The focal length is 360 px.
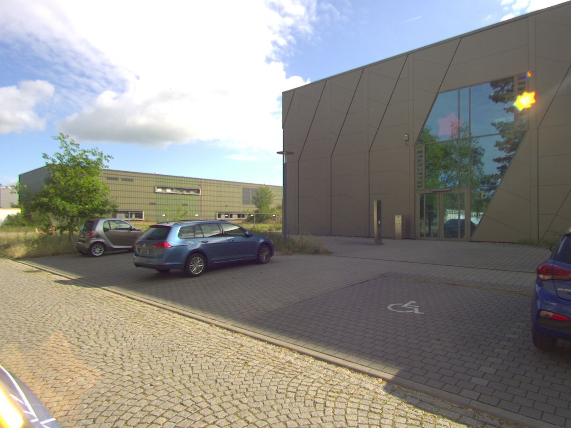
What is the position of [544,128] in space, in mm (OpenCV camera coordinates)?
(11027, -3535, 14656)

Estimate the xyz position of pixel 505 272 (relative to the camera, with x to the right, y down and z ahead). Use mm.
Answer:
(5635, 1463, 8858)

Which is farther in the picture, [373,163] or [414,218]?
[373,163]

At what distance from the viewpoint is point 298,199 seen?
79.3ft

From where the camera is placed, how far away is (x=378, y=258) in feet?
40.0

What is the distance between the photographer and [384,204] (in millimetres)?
19613

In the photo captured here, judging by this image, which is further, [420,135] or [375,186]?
[375,186]

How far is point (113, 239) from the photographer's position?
50.3ft

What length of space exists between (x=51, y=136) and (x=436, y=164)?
121ft

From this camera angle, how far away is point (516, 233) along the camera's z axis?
1533 centimetres

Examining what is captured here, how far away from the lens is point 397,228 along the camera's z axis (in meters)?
18.4

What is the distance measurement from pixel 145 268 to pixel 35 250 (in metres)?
9.62

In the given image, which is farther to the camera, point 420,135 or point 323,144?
point 323,144

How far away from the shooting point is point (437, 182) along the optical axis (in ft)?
132

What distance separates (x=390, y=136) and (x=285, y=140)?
8128 mm

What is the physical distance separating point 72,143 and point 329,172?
45.5 feet

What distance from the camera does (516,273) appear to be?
8589 mm

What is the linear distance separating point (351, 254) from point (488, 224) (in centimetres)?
740

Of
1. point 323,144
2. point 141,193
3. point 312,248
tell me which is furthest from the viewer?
point 141,193

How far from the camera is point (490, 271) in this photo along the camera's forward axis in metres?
8.95

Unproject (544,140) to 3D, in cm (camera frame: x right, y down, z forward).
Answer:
(1103, -303, 1465)

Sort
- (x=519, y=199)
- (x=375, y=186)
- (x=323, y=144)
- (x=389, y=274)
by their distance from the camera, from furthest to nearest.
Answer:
(x=323, y=144) → (x=375, y=186) → (x=519, y=199) → (x=389, y=274)

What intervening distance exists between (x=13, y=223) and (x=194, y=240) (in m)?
48.4
